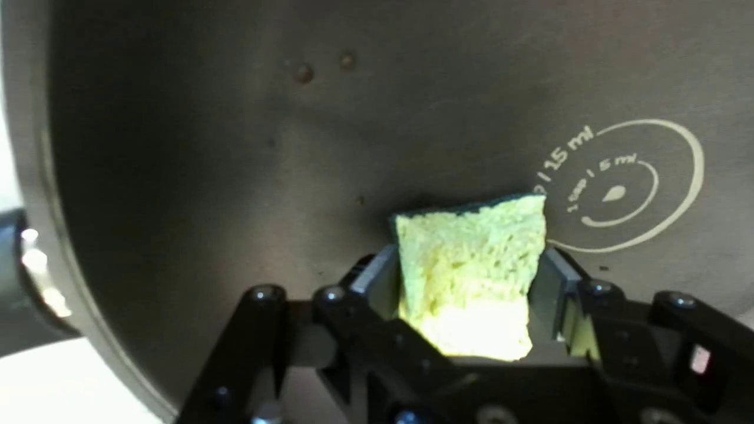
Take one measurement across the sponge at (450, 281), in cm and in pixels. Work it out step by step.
Real size ≈ 4.6 cm
Opposite edges: (402, 284), (534, 276)
Size in the image = √((534 - 402)² + (284 - 276)²) = 132 px
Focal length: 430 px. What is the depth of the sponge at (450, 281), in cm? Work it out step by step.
Depth = focal length · real size / size in the image = 430 · 4.6 / 132 = 15.0 cm
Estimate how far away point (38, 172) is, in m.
0.109
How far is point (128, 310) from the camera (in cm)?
14.3
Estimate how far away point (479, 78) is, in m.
0.129
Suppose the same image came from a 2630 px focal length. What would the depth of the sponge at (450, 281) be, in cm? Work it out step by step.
Depth = focal length · real size / size in the image = 2630 · 4.6 / 132 = 91.7 cm
